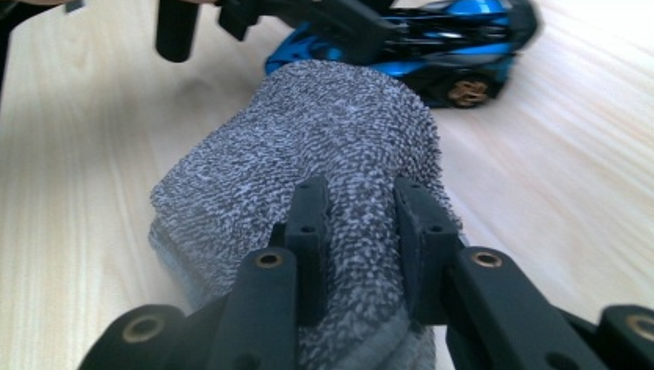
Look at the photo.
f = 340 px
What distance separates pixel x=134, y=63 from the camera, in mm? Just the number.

281

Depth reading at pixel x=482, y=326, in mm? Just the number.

53

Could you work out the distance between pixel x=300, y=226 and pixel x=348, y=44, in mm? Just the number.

124

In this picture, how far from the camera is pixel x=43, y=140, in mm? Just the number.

244

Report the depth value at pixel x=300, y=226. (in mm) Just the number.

73

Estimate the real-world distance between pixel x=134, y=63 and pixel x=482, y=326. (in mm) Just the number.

318

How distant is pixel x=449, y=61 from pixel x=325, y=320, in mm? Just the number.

144

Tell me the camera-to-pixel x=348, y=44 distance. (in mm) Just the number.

167

